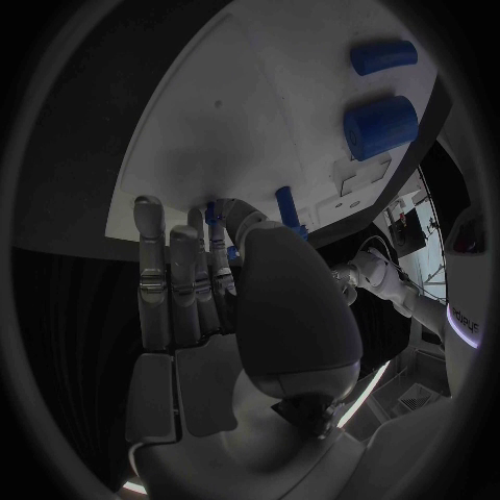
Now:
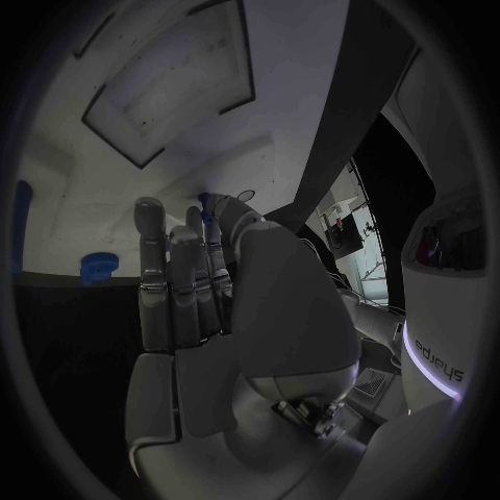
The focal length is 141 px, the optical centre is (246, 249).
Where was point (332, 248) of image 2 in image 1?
[396, 245]
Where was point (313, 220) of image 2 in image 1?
[377, 215]
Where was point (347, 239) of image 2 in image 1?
[410, 235]
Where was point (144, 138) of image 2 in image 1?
[348, 187]
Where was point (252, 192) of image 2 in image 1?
[358, 202]
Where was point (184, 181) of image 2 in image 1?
[336, 198]
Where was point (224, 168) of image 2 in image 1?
[354, 193]
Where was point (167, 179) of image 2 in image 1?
[330, 196]
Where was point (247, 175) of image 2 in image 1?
[360, 195]
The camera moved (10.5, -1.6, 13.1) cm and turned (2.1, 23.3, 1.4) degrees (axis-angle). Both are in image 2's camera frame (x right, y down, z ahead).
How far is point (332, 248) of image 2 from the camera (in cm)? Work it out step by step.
Same point in image 1: (396, 245)
Lens distortion: too large to triangulate
Depth ≈ 150.1 cm
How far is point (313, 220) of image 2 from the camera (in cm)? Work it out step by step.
Same point in image 1: (377, 215)
Lens distortion: too large to triangulate
Depth ≈ 143.7 cm
